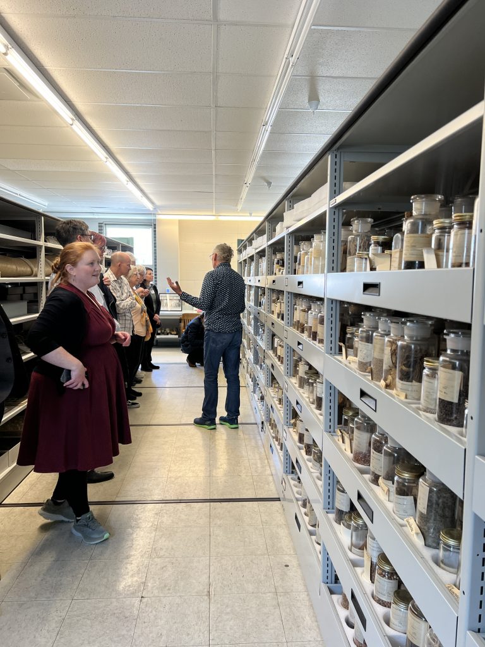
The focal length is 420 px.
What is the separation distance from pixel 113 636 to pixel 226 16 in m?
3.27

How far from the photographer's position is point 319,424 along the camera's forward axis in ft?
6.01

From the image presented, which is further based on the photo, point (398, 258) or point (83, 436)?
point (83, 436)

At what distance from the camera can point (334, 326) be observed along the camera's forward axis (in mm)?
1731

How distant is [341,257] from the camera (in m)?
1.71

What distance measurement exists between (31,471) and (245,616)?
2.09 meters

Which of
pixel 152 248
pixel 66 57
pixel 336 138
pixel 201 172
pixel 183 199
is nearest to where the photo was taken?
pixel 336 138

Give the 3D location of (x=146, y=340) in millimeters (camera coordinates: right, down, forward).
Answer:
(-1278, 232, 5570)

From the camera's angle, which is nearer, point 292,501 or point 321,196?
point 321,196

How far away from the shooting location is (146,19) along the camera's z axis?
2.58 m

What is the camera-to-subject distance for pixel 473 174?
1292mm

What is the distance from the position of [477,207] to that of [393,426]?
22.8 inches

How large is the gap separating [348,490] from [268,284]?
88.5 inches

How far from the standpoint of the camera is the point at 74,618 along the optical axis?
5.82 ft

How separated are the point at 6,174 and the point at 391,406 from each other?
6.98m

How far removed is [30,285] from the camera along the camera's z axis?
382 centimetres

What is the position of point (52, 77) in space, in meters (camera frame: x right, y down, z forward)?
(-1.52, -1.97, 3.35)

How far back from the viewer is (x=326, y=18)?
2.49 metres

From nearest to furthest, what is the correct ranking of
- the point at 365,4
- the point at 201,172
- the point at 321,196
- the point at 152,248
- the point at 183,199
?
the point at 321,196 → the point at 365,4 → the point at 201,172 → the point at 183,199 → the point at 152,248

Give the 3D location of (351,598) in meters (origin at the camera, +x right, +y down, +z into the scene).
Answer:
(0.36, 0.90, 1.37)

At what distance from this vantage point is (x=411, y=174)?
1273 millimetres

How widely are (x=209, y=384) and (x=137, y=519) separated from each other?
1594mm

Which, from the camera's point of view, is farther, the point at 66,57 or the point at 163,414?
the point at 163,414
